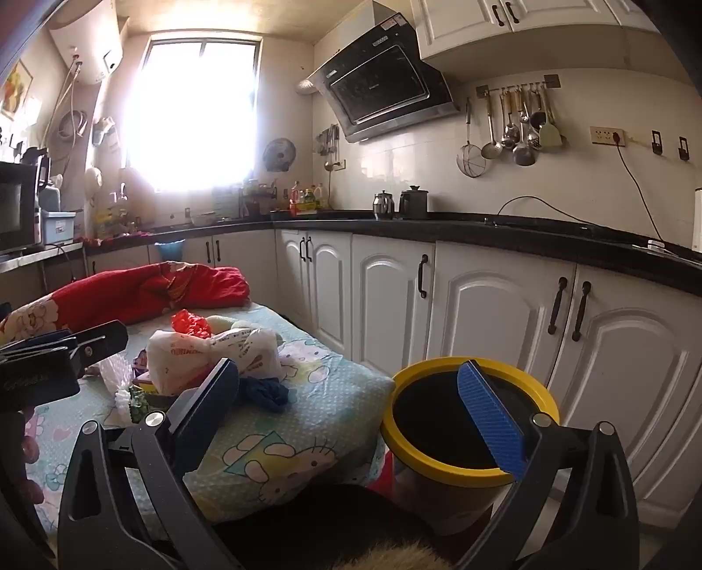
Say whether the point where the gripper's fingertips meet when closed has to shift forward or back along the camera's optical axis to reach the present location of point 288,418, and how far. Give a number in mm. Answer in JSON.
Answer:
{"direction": "forward", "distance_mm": 124}

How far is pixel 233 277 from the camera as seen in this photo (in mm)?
620

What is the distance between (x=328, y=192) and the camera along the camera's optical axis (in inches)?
81.45

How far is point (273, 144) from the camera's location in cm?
199.4

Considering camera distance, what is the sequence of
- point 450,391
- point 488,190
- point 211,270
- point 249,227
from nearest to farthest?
point 450,391
point 211,270
point 488,190
point 249,227

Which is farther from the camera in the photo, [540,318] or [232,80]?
[232,80]

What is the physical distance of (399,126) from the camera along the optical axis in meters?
1.311

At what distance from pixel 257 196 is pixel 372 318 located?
1525 mm

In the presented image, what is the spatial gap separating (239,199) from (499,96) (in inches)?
75.41

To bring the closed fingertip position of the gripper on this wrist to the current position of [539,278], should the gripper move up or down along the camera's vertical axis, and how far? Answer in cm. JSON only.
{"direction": "up", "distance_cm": 5.6}

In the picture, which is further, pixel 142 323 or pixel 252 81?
pixel 252 81

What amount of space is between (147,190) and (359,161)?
160.9 centimetres

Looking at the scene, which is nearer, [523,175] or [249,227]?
[523,175]

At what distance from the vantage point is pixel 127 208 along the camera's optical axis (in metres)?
1.341

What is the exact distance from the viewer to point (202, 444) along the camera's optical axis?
0.069 m

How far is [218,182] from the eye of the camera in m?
1.853

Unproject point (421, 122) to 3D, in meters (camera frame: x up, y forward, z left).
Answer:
(0.909, 1.236, -0.402)

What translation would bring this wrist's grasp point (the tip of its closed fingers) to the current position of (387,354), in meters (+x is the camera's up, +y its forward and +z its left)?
(-0.208, 0.825, -0.141)

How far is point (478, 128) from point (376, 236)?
76.8cm

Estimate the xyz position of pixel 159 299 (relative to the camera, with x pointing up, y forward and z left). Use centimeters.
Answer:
(-2.7, 51.5, 44.1)

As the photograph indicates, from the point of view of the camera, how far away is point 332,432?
24.4cm

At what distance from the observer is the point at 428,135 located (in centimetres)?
122.9

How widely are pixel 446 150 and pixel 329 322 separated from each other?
1.049 meters

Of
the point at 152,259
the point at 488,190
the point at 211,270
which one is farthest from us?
the point at 152,259

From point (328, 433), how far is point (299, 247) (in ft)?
4.141

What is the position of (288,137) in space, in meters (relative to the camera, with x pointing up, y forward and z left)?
(1.320, 2.061, 0.528)

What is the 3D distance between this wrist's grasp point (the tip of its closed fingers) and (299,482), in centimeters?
17.1
